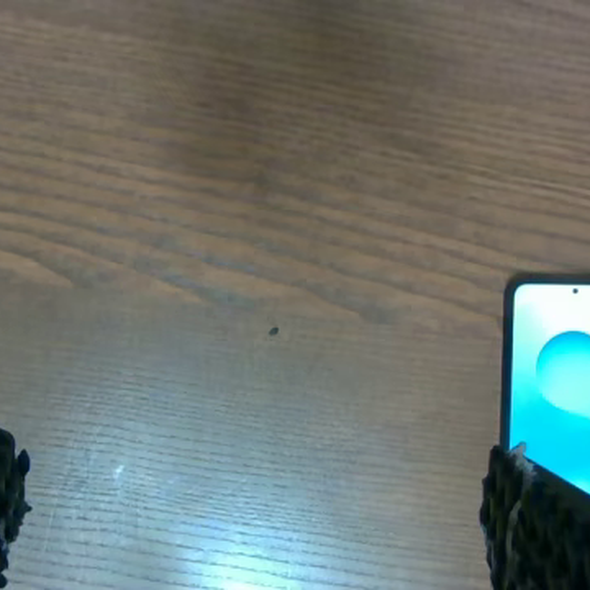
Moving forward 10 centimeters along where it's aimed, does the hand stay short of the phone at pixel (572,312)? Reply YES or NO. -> YES
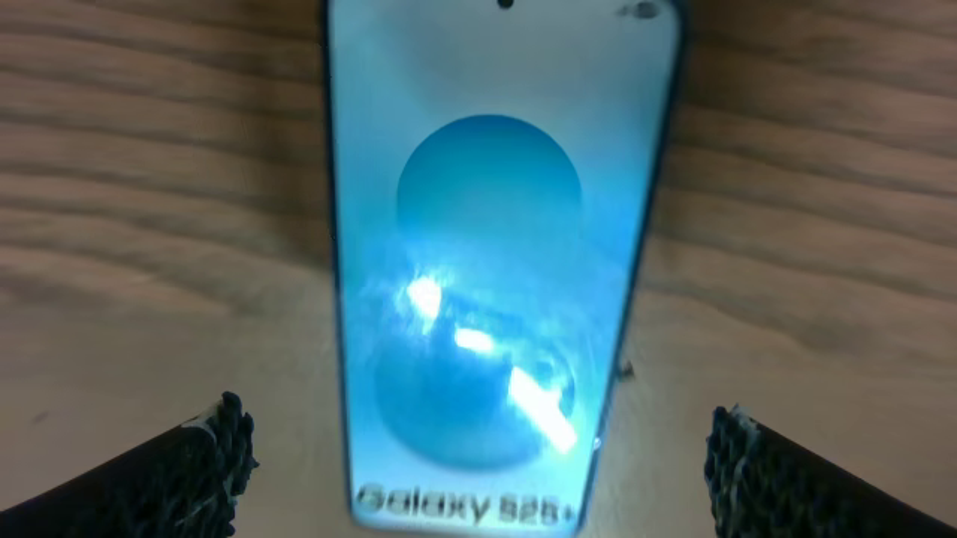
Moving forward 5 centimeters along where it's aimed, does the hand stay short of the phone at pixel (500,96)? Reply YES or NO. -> NO
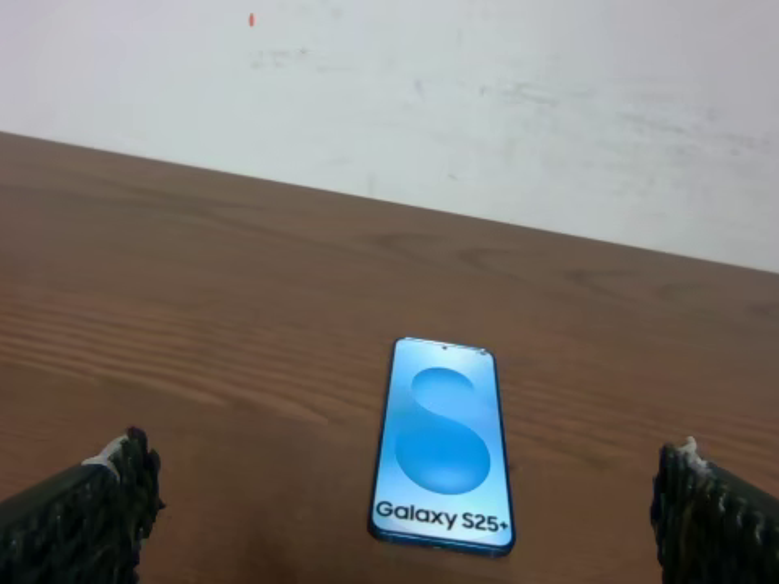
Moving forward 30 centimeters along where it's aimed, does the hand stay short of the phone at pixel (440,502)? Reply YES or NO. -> NO
